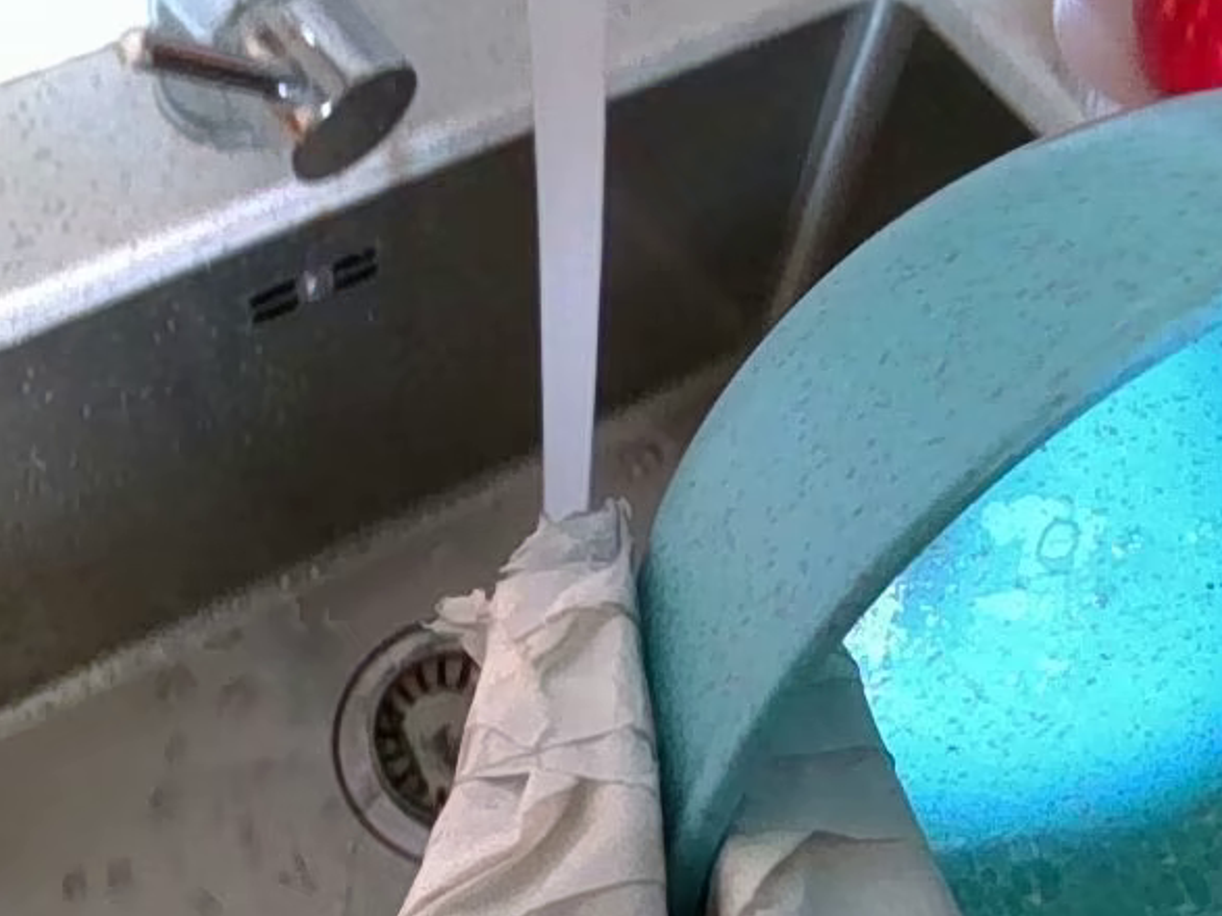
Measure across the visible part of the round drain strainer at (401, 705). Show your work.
Real size ~ 10.0 cm
Edges: (373, 837), (419, 623)
Size in pixels = sqrt((419 - 373)**2 + (837 - 623)**2) = 219 px
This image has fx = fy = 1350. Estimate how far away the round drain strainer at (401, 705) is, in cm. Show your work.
Depth = focal length * real size / size in pixels = 1350 * 10.0 / 219 = 61.6 cm
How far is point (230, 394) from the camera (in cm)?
49.3
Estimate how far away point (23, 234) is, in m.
0.428
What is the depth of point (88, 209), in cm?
43.4
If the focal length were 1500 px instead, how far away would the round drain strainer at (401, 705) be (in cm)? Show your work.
Depth = focal length * real size / size in pixels = 1500 * 10.0 / 219 = 68.5 cm
